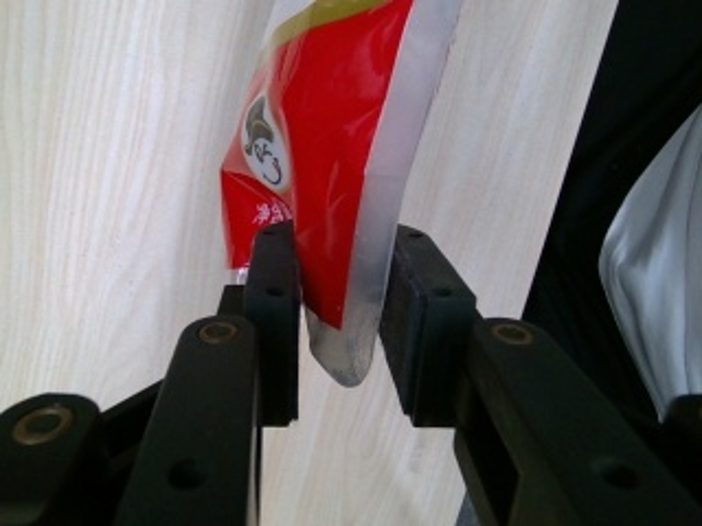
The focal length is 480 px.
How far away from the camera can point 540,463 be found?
0.055 meters

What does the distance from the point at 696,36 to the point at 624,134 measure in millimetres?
84

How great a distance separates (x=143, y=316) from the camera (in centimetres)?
30.8

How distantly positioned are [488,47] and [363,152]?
0.262 meters

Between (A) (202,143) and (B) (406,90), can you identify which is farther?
(A) (202,143)

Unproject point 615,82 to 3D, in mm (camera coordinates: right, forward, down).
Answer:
(196, 372, -135)

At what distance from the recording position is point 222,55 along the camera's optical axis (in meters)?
0.294

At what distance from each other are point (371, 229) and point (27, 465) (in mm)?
60

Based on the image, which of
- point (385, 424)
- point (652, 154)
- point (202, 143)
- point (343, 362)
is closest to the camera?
point (343, 362)

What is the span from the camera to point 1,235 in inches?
11.77

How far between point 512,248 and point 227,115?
20.0 cm

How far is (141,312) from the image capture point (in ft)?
1.010

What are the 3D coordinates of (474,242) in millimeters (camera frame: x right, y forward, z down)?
(78, 311, -13)

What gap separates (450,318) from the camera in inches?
3.19

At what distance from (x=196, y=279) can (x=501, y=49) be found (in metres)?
0.240

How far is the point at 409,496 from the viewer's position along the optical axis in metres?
0.327

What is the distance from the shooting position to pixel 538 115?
0.304 m

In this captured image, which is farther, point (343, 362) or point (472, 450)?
point (343, 362)

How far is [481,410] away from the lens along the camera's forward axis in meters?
0.076

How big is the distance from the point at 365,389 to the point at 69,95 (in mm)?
273

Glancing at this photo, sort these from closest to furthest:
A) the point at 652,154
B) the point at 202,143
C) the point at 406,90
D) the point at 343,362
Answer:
1. the point at 406,90
2. the point at 343,362
3. the point at 202,143
4. the point at 652,154

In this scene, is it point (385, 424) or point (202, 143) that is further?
point (385, 424)

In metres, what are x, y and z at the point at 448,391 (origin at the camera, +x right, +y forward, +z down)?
(0.017, 0.086, 0.023)
